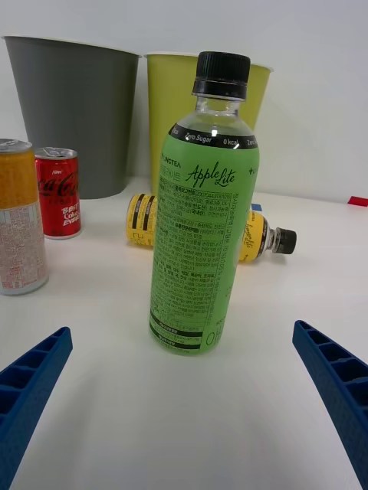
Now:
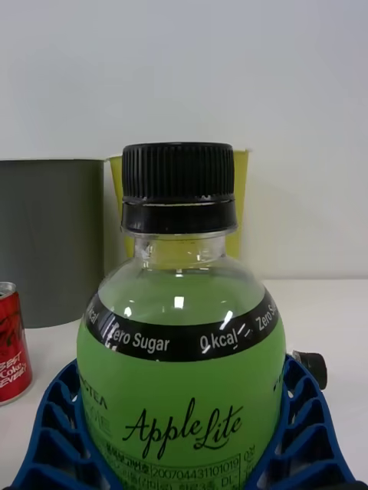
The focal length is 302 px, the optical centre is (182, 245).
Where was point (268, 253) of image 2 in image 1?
[268, 168]
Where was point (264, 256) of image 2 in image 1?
[263, 170]
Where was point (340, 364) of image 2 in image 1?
[306, 248]
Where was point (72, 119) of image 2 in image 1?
[109, 5]
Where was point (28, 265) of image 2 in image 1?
[71, 142]
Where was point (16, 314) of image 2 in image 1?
[76, 173]
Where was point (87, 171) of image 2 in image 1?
[127, 64]
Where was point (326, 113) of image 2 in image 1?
[350, 40]
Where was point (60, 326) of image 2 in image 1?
[91, 199]
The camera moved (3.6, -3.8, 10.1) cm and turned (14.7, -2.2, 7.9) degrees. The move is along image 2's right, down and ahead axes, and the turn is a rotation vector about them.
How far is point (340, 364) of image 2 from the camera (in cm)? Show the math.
Match in image 1: (306, 248)
Lens distortion: small
Corrected for the turn = (306, 248) rotated by (-14.7, 2.2, -7.9) degrees = (328, 309)
Disparity in y = 309 - 364 = -55 px
Pixels from centre = 309 - 245 = 64 px
Depth = (focal length * move down - pixels from centre * move ahead) / disparity = (302 * (-3.8) - 64 * 10.1) / (-55) = (-1147.6 - 646.4) / (-55) = -1794 / (-55) = 32.6 cm
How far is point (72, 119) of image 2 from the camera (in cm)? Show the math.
Match in image 1: (109, 5)
Lens distortion: too large to triangulate
Depth: about 50.9 cm
